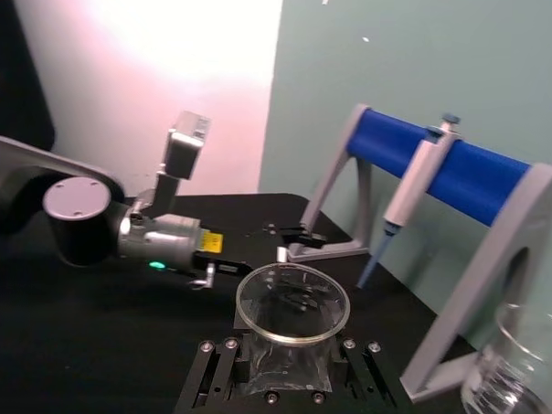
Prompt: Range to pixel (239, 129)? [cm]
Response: 108.9cm or so.

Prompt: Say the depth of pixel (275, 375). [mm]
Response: Pixel (275, 375) sits about 150mm away.

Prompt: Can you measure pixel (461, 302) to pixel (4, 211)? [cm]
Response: Straight line: 45.4cm.

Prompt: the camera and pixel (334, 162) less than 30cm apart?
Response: no

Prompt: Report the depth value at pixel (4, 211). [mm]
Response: About 332mm from the camera.

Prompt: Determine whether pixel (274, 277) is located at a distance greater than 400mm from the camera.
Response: no

